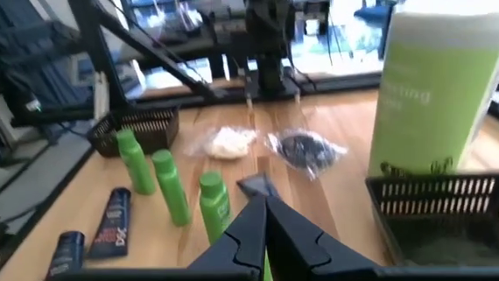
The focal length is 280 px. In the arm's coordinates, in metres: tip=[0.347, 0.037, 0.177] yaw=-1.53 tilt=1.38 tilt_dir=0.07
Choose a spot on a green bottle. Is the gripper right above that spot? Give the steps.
Green bottle: at (162, 158)
Going straight down, the gripper lands: below the picture
Error right in the picture ≈ -0.112 m
Error up in the picture ≈ 0.188 m
Picture right, in the arm's axes = (cos(yaw), sin(yaw)) = (cos(-1.53), sin(-1.53)) = (0.041, -0.999)
Picture up, in the arm's axes = (-sin(yaw), cos(yaw)) = (0.999, 0.041)
Move = error right × picture right + error up × picture up = -0.112 × (0.041, -0.999) + 0.188 × (0.999, 0.041) = (0.183, 0.120) m
Target = tip + move = (0.347, 0.037) + (0.183, 0.120) = (0.530, 0.157) m
Distance to move = √(0.183² + 0.120²) = 0.219 m
Lined up (within 0.02 m)? 0.219 ≥ 0.02, so no
